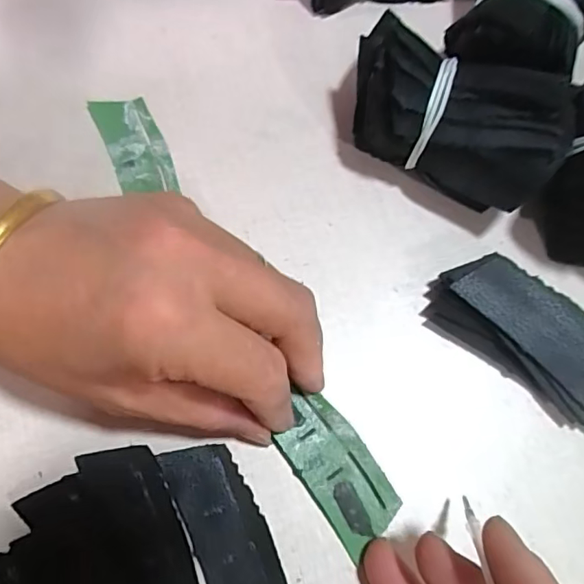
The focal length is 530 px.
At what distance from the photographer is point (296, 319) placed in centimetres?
17.5

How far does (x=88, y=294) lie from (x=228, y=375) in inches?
1.86

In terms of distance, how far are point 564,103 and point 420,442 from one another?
0.147m

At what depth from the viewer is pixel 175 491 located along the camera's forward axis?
0.669 ft

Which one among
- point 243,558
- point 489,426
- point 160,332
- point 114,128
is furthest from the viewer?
point 114,128

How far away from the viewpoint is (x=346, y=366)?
0.226 metres

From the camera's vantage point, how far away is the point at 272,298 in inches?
6.68

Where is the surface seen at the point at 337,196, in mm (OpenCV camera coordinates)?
(22, -45, 248)

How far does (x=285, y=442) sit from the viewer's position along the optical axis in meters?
0.212

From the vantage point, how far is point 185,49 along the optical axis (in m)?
0.277

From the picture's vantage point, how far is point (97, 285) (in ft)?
0.496

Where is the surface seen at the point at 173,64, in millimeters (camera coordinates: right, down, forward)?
(-62, -119, 275)

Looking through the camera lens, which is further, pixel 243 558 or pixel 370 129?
pixel 370 129

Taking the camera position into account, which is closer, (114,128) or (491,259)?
(491,259)

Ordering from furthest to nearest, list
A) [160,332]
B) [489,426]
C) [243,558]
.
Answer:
1. [489,426]
2. [243,558]
3. [160,332]

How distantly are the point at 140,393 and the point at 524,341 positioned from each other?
151 millimetres

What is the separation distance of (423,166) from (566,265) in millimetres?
79

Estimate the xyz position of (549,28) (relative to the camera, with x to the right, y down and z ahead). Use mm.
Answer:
(109, -112, 223)

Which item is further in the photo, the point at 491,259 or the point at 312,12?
the point at 312,12

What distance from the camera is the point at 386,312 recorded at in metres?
0.232

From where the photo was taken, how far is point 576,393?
21.0 centimetres

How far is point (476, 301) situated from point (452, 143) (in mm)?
66

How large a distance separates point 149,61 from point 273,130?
79 millimetres
